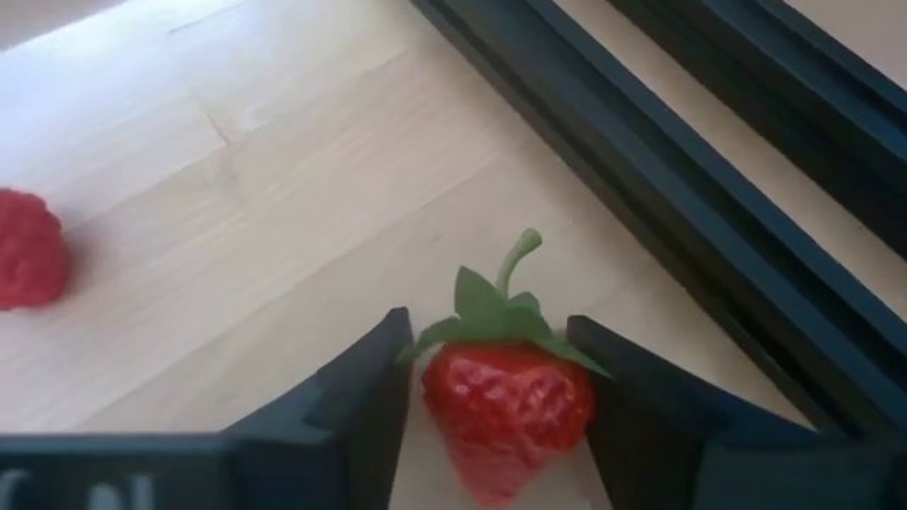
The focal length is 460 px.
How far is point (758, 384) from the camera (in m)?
0.114
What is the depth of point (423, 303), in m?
0.119
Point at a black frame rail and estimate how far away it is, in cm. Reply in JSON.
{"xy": [666, 184], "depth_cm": 11.3}
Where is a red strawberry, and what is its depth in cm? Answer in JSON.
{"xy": [506, 404], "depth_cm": 8.5}
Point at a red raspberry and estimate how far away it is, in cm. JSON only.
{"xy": [23, 248], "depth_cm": 10.8}
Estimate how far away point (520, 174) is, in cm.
13.3
